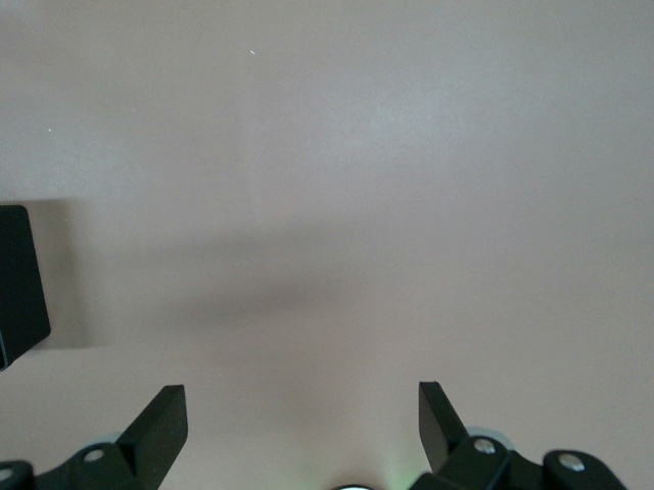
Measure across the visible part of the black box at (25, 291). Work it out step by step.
Physical size: about 22.1 cm
Edge pixels: (25, 208), (25, 351)
Apparent size = 351 - 208 = 143 px
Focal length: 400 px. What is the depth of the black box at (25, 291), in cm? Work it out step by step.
Depth = focal length * physical size / apparent size = 400 * 22.1 / 143 = 61.8 cm
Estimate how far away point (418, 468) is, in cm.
69.7
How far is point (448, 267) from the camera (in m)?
0.621
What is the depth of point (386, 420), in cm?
68.0
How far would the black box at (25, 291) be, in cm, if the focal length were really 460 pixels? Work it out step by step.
Depth = focal length * physical size / apparent size = 460 * 22.1 / 143 = 71.1 cm
